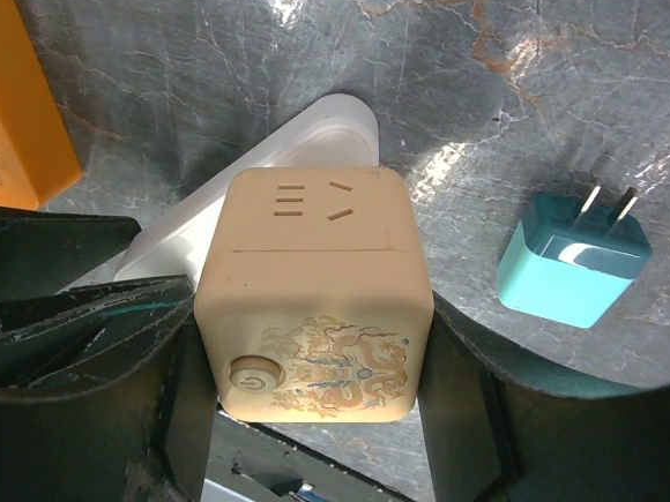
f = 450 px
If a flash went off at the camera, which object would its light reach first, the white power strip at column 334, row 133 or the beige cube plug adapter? The beige cube plug adapter
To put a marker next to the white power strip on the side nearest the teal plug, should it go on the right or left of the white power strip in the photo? Right
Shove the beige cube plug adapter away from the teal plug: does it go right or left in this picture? Left
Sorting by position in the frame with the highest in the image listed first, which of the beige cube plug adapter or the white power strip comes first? The white power strip
